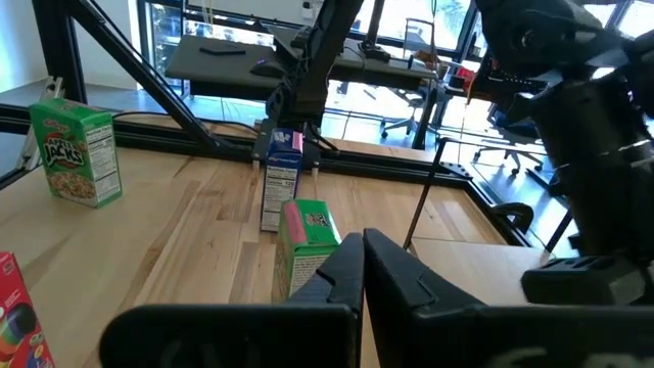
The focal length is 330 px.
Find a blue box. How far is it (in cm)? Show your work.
Position in the image: (284, 148)
Edge pixels: (265, 178), (297, 181)
Size in pixels = √((297 - 265)² + (181 - 178)²) = 32 px
Real size ≈ 4.0 cm
Depth = focal length × real size / size in pixels = 330 × 4.0 / 32 = 41.2 cm
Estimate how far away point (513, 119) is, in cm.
26.9
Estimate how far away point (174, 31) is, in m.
3.327
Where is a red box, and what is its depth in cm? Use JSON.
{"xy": [24, 347], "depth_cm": 21.7}
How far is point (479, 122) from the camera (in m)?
3.476
